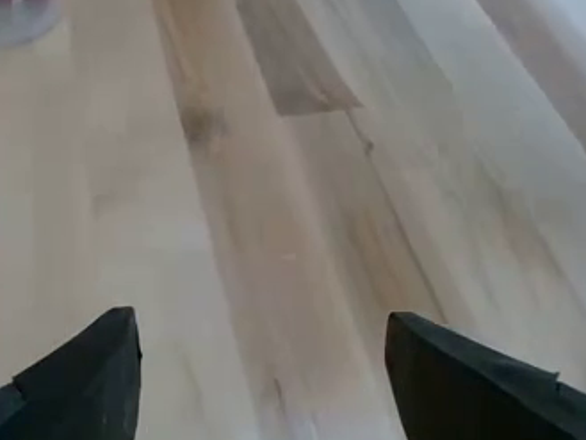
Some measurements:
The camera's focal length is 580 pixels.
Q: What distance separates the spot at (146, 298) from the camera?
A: Maybe 21 cm.
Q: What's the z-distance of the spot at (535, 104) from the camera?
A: The camera is 29 cm from the spot at (535, 104).
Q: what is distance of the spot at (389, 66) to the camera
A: The camera is 29 cm from the spot at (389, 66).
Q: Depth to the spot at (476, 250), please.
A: 24 cm from the camera.
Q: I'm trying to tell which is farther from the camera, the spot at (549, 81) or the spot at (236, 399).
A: It would be the spot at (549, 81).
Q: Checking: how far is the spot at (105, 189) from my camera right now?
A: The depth is 23 cm.
